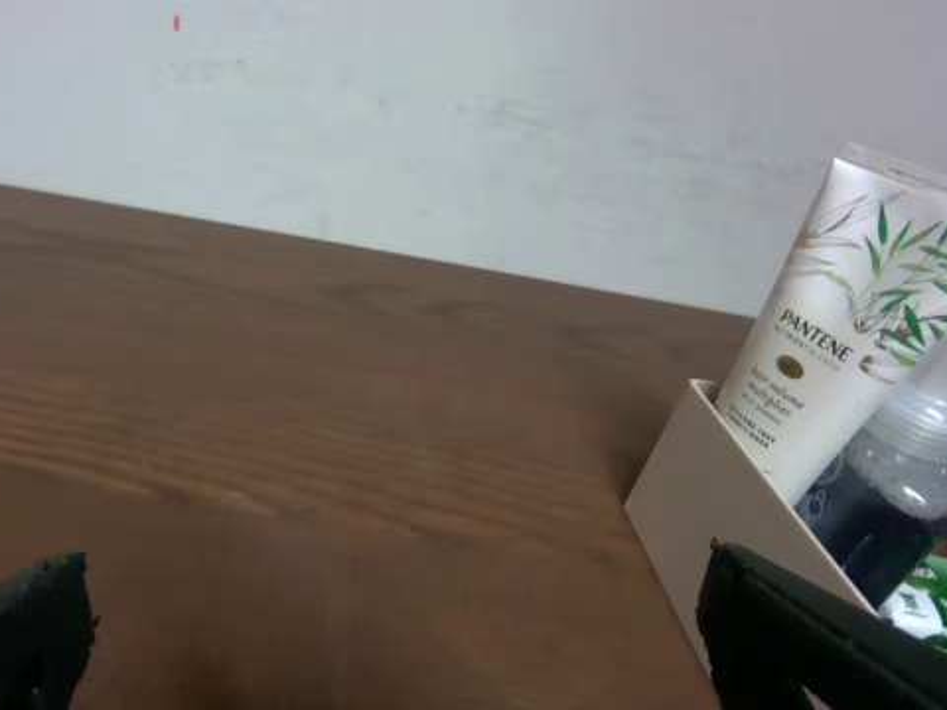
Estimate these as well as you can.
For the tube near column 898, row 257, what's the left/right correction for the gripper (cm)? Looks like 19.1 cm to the right.
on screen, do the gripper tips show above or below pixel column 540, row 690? In the shot, the gripper tips are above pixel column 540, row 690.
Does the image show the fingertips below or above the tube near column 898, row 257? In the image, the fingertips are below the tube near column 898, row 257.
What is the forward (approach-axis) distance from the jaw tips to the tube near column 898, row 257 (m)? 0.157 m more.
